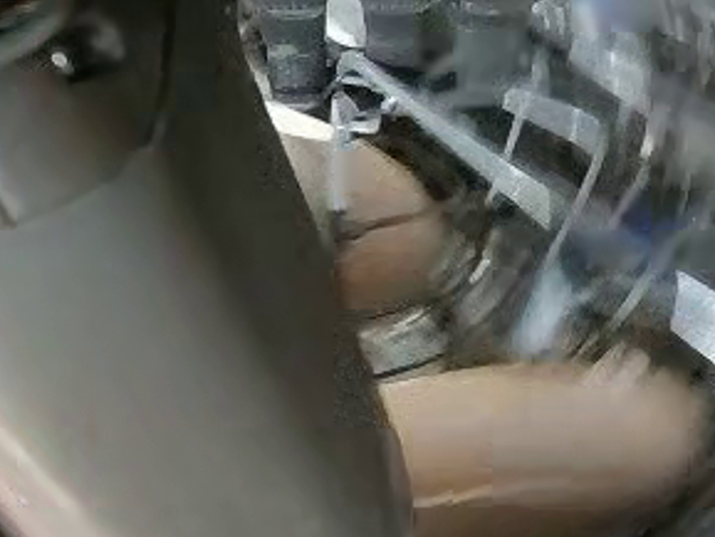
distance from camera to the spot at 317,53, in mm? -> 146 millimeters
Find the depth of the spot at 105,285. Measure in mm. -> 57 millimeters
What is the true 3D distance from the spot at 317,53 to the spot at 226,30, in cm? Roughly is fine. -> 8 centimeters
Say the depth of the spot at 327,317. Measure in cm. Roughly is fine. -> 8 centimeters
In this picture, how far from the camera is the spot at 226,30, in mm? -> 66 millimeters
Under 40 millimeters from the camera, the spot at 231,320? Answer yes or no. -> no
